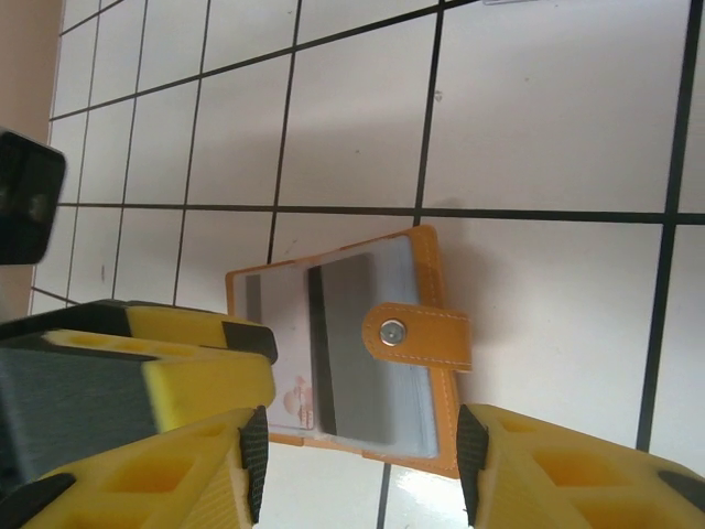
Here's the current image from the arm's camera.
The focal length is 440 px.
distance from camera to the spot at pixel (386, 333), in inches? 6.3in
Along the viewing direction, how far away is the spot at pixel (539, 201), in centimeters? 17.6cm
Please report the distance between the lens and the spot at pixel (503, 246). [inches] 7.2in
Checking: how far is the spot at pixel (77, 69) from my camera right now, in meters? 0.471m
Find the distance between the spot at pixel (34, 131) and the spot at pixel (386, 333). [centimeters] 58.5cm
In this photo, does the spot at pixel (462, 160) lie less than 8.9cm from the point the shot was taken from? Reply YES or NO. NO
